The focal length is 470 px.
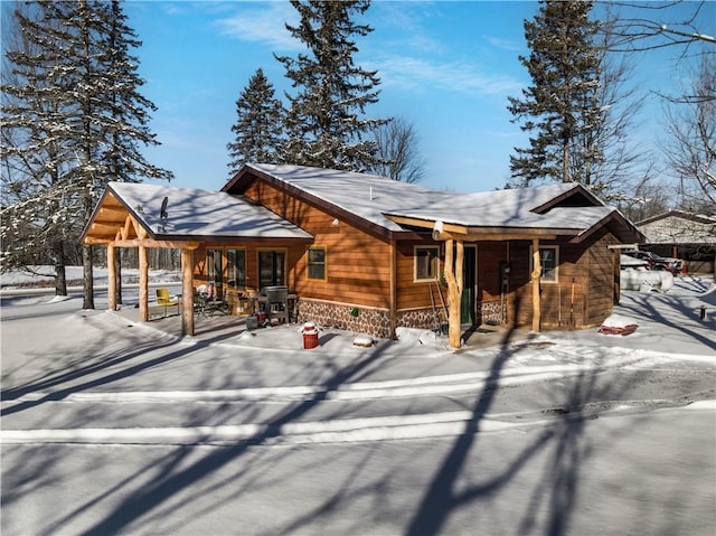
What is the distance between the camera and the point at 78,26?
1888 centimetres

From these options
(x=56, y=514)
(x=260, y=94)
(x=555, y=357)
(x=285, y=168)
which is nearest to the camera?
(x=56, y=514)

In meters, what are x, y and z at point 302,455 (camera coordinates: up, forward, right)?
(-2.06, 5.11, -0.61)

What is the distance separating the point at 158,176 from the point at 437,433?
1841 cm

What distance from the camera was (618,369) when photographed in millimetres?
8820

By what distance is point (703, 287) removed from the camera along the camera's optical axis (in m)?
24.6

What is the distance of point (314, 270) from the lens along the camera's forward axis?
1312cm

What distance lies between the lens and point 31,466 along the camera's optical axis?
4.91 meters

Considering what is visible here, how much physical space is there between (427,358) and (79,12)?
19.7 metres

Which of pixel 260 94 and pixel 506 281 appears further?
pixel 260 94

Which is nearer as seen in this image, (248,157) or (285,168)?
(285,168)

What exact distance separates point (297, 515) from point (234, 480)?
938 mm

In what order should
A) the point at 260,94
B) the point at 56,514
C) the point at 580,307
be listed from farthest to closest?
the point at 260,94
the point at 580,307
the point at 56,514

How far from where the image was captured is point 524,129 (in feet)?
85.4

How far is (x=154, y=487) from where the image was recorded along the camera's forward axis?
4422mm

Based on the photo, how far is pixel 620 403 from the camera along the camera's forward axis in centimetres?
687

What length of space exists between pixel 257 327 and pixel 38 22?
20.0m

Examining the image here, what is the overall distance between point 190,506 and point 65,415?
144 inches

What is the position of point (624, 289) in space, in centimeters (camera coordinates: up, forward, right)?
(-105, 2305, 1317)

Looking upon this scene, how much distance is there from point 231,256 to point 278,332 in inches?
186

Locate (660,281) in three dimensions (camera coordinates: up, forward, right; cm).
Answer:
(-63, 2194, 1422)

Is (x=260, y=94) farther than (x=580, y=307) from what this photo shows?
Yes

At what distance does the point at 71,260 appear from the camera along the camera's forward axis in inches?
1657
